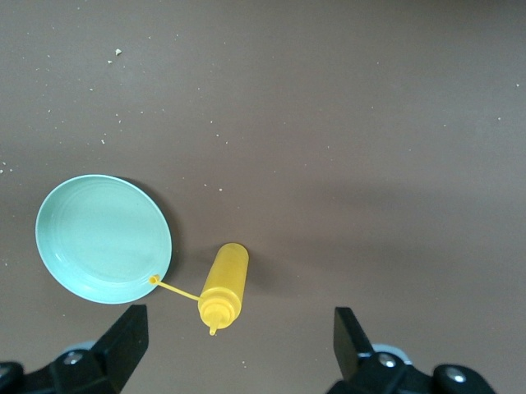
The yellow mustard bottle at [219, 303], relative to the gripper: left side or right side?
left

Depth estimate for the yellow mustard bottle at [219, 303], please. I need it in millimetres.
338

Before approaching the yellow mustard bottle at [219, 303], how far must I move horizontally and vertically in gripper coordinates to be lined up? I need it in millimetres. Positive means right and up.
[-36, -72]

